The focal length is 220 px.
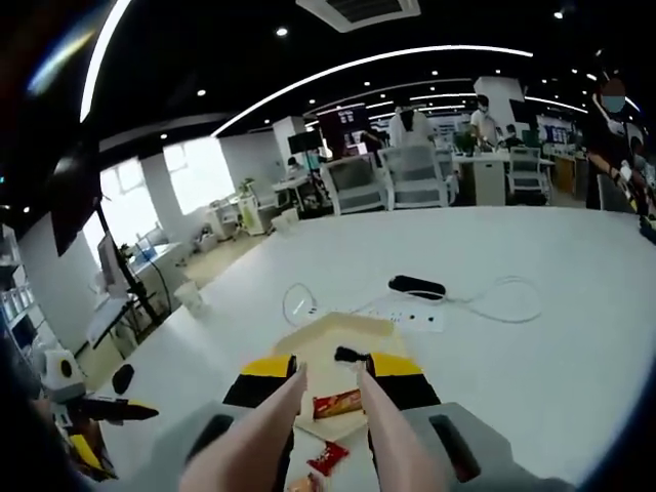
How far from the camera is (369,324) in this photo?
1.064 ft

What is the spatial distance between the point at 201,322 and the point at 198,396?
24.6 centimetres

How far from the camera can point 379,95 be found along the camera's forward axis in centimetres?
462.5

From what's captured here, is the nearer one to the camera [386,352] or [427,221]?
[386,352]

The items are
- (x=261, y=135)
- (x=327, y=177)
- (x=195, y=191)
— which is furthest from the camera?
(x=261, y=135)

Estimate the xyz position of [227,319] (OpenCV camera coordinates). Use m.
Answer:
(-0.254, 0.159, 0.469)

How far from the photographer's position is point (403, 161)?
4.828ft

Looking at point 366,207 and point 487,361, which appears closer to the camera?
point 487,361

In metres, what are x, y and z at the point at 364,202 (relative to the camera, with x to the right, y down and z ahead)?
(0.292, -0.458, 1.870)

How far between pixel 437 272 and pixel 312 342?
0.969 ft

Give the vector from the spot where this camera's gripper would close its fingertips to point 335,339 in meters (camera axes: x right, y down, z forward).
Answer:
(-0.004, 0.084, 0.206)

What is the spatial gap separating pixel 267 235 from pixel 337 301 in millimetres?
3526

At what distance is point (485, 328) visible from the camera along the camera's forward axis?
0.860ft

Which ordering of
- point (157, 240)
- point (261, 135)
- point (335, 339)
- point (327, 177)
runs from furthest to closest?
point (261, 135) > point (157, 240) > point (327, 177) > point (335, 339)

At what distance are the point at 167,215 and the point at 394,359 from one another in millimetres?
4962

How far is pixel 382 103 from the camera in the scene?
4.77 m

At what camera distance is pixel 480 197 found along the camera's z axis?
200.5 centimetres

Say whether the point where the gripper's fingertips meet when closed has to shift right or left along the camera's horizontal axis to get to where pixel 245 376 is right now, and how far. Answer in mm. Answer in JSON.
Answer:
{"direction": "left", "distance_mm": 46}

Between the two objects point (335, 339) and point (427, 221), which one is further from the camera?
point (427, 221)

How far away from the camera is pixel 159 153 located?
318.1 cm

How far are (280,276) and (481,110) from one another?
3.81 m

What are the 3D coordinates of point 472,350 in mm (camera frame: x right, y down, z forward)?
(201, 138, 241)

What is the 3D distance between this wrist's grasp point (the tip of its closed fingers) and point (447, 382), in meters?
0.20

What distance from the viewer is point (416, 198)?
156.8cm

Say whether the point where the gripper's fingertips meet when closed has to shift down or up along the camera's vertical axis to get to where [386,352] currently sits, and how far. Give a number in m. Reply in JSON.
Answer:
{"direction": "down", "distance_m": 0.086}

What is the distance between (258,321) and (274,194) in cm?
336.4

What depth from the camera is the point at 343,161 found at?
1672mm
